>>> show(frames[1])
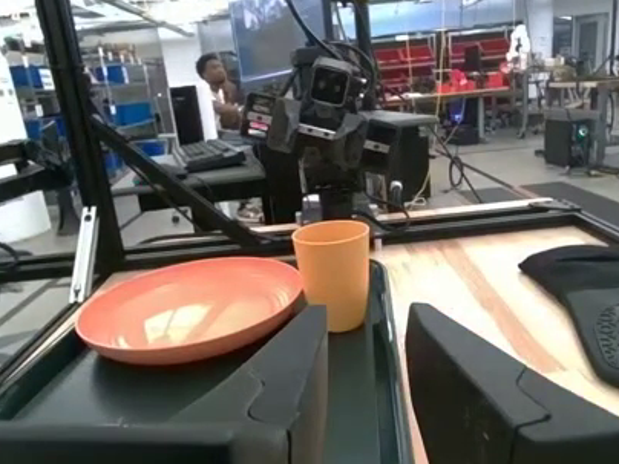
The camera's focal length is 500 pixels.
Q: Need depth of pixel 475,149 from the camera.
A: about 5.109 m
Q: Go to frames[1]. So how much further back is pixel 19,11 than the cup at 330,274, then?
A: about 3.129 m
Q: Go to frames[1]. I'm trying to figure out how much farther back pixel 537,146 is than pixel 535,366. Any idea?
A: about 4.398 m
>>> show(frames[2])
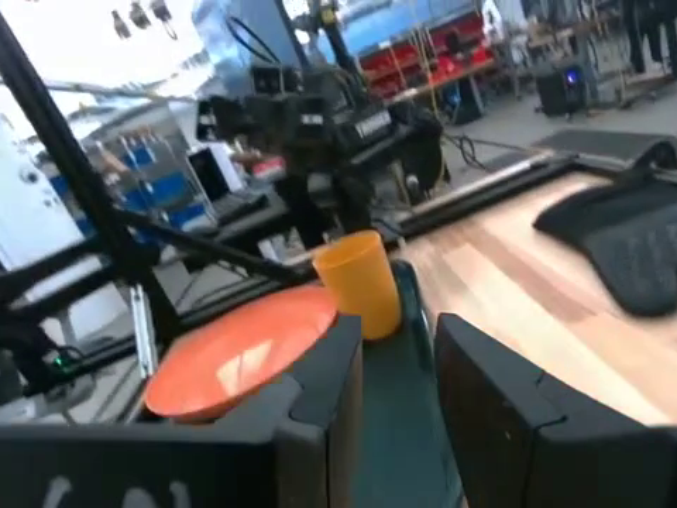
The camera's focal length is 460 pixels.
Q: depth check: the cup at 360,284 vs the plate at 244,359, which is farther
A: the plate
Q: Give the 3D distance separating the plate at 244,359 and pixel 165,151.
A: about 4.337 m
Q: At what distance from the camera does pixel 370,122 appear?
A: about 0.768 m
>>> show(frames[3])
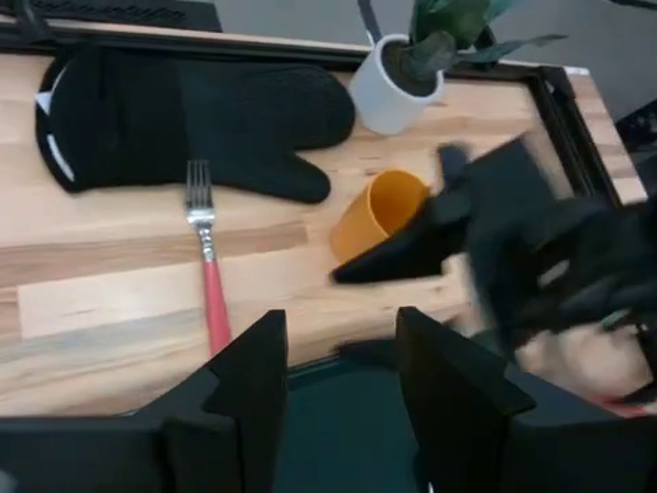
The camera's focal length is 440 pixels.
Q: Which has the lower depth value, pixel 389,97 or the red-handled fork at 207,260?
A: the red-handled fork at 207,260
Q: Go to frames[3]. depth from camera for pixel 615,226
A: about 0.219 m
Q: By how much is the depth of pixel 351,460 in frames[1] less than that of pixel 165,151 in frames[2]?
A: 4.140 m
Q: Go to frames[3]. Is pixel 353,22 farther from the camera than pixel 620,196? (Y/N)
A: Y
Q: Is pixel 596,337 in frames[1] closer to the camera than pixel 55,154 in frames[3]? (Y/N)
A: N
